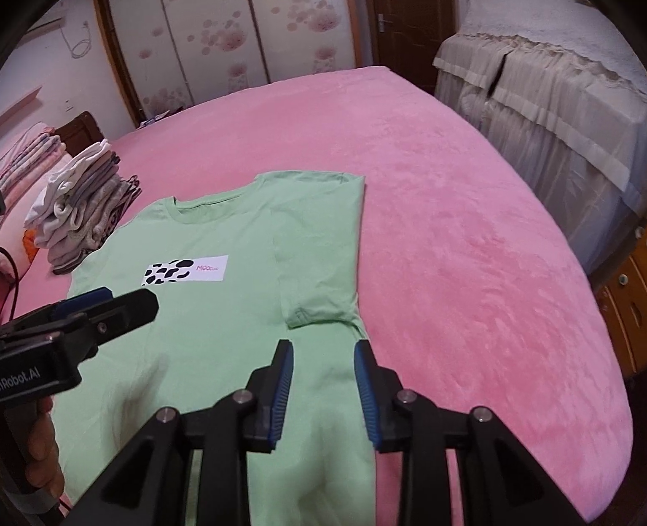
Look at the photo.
The depth of pixel x=152, y=193 is 491 mm.
In camera coordinates, pixel x=184, y=77 has a depth of 1550 mm.
Along the camera's viewing axis, pixel x=255, y=330 is 235 mm out.
From the viewpoint of this photo, pixel x=363, y=149 is 412 mm away.
Depth-wise, of pixel x=503, y=113 and pixel x=395, y=339, the nearer is pixel x=395, y=339.
The range from the camera to pixel x=403, y=301 is 226 mm.
